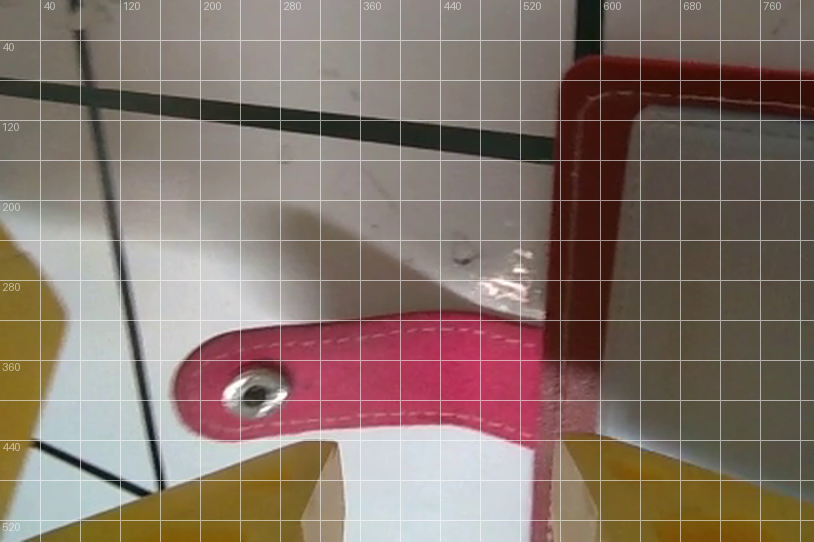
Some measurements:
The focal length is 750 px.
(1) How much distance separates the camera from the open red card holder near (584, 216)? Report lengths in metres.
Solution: 0.098 meters
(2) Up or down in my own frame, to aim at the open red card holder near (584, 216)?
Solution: up
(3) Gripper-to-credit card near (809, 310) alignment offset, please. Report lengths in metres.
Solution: right: 0.041 meters and up: 0.023 meters
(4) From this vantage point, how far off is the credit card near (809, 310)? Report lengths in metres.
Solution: 0.085 meters
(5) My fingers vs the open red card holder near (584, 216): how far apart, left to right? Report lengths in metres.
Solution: right: 0.018 meters
